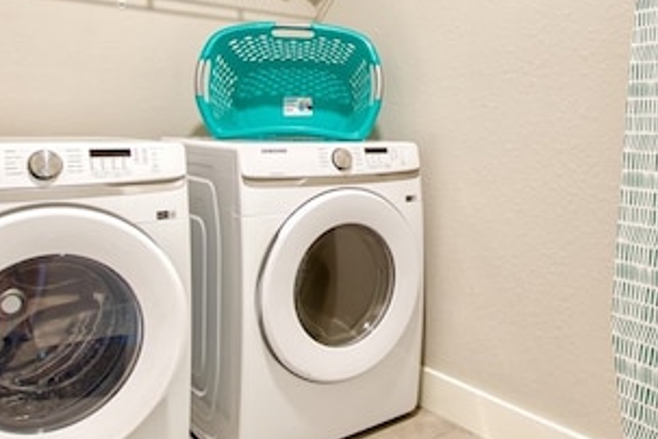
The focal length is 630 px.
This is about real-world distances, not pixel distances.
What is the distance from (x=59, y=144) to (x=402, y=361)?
1137 millimetres

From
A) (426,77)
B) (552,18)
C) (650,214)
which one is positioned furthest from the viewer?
(426,77)

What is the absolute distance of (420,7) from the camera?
1.97 metres

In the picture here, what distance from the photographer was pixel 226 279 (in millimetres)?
1681

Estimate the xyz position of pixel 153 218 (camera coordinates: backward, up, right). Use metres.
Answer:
(-1.43, 0.01, -0.37)

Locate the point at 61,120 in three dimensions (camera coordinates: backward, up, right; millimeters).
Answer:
(-2023, 315, -810)

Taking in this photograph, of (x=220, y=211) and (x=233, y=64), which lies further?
(x=233, y=64)

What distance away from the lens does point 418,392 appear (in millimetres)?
2063

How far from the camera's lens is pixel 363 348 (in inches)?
71.4

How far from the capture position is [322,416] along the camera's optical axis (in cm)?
181

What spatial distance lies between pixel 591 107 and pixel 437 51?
0.58 m

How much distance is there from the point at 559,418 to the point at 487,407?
24 centimetres

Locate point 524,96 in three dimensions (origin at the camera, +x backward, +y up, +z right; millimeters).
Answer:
(-1657, 335, 535)

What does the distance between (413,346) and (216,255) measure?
0.67 metres

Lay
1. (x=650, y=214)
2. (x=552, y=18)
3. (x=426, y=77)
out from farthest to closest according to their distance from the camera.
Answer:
(x=426, y=77), (x=552, y=18), (x=650, y=214)

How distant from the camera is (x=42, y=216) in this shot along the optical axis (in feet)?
4.22

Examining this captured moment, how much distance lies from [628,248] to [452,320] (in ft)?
2.36

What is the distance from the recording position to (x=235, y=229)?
161 centimetres

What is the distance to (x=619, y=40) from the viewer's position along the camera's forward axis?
141 cm

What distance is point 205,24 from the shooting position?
2.22m

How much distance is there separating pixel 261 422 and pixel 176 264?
49 cm

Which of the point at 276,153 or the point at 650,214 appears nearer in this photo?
the point at 650,214
